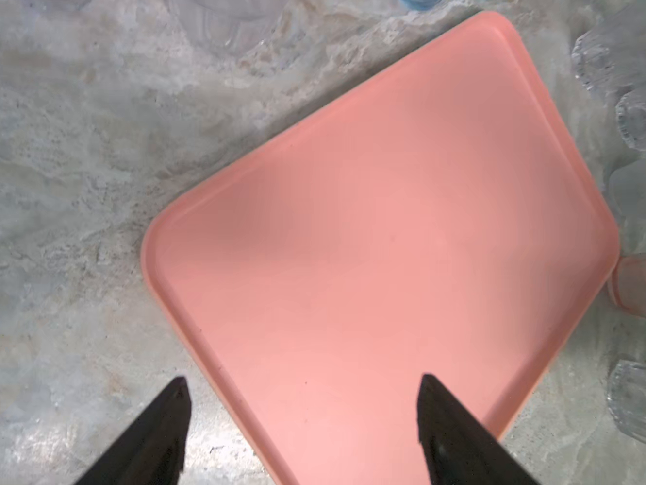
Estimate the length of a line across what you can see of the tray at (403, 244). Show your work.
Real size ≈ 27.1 cm
Opposite edges: (307, 118), (502, 434)
Size in pixels = √((502 - 307)² + (434 - 118)²) = 371 px
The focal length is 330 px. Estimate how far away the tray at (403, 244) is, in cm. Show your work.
Distance from the camera = focal length · real size / size in pixels = 330 · 27.1 / 371 = 24.1 cm
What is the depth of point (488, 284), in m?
0.278
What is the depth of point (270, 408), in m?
0.205
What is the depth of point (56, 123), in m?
0.186
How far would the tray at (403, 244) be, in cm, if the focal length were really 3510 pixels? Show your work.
Distance from the camera = focal length · real size / size in pixels = 3510 · 27.1 / 371 = 256.4 cm
